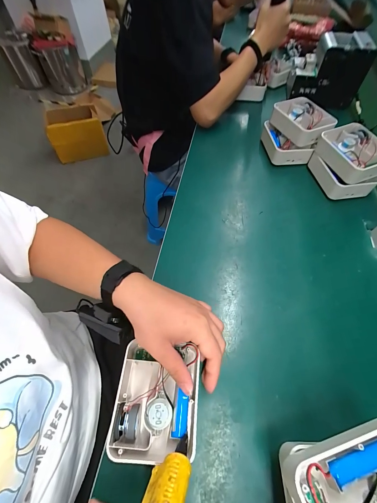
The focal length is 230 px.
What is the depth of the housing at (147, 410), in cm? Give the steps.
Opposite edges: (134, 340), (134, 464)
Actual span ≈ 15.8 cm
Apparent span = 464 - 340 = 124 px
Distance from the camera = focal length × actual span / apparent span = 230 × 15.8 / 124 = 29.3 cm
